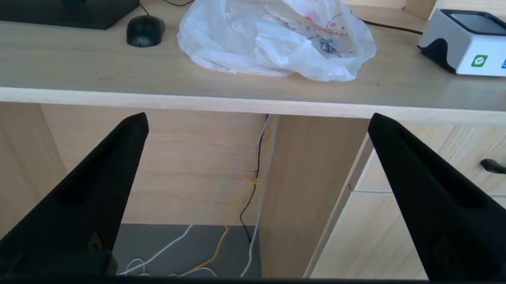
Prompt: Planning a pinch grasp on the black mouse: how wide is it? Roughly is fine.
Response: about 5 cm

Prompt: Out of the black mouse and the white plastic shopping bag, which is closer in?
Response: the white plastic shopping bag

Prompt: Quick check: how far is the white plastic shopping bag at (x=266, y=26) from the black mouse at (x=146, y=26)? Roughly is fine.
Response: about 21 cm

